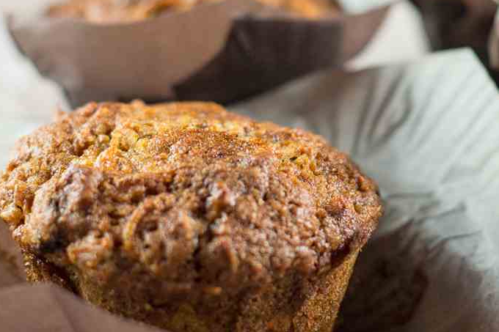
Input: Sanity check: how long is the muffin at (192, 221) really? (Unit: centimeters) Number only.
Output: 6.9
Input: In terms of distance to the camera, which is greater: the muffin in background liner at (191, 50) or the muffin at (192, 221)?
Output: muffin in background liner
